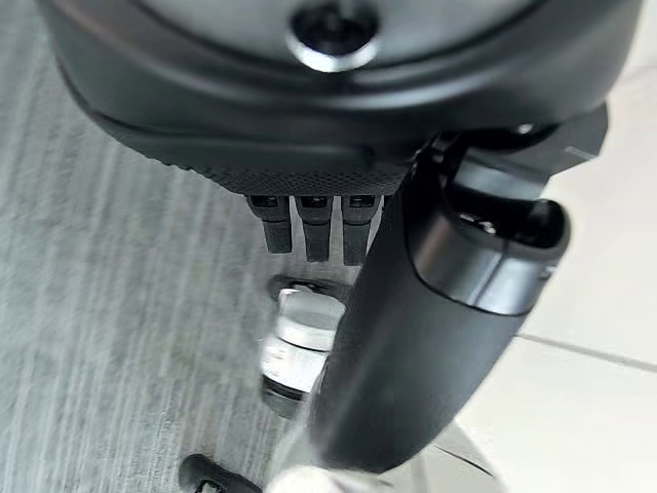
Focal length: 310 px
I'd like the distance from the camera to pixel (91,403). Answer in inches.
22.0 inches
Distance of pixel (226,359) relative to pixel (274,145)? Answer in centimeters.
62.0 centimeters
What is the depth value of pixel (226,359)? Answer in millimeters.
601 millimeters
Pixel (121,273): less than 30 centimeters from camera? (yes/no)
no
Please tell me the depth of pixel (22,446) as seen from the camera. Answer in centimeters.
53.9 centimeters
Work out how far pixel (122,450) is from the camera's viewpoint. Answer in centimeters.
57.7 centimeters
